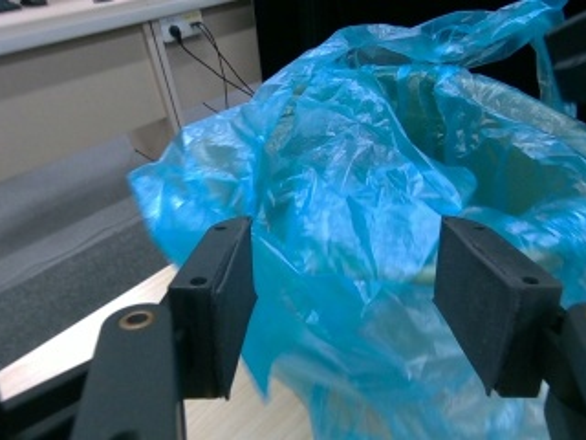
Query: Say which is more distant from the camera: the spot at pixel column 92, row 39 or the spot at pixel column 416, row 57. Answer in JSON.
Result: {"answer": "spot at pixel column 92, row 39"}
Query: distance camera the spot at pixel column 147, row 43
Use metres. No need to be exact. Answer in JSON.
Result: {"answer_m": 1.4}
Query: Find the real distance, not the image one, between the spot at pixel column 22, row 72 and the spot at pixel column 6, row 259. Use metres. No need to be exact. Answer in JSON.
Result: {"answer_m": 0.7}
